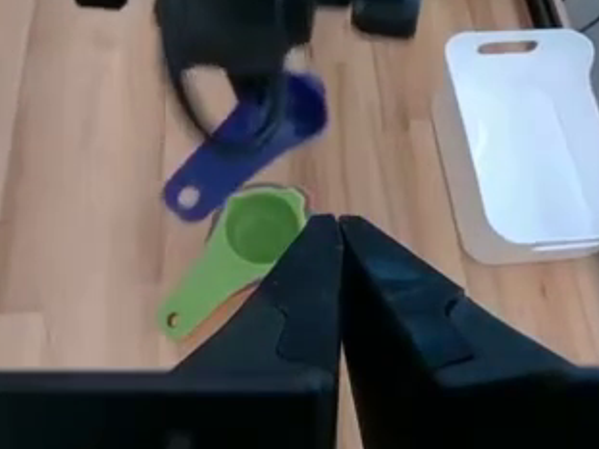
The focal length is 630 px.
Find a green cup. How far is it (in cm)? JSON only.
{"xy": [260, 220], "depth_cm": 48.5}
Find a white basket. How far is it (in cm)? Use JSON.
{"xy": [544, 203], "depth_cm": 56.6}
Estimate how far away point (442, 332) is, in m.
0.07
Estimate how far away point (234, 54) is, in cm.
27.2
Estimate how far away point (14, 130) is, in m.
0.57
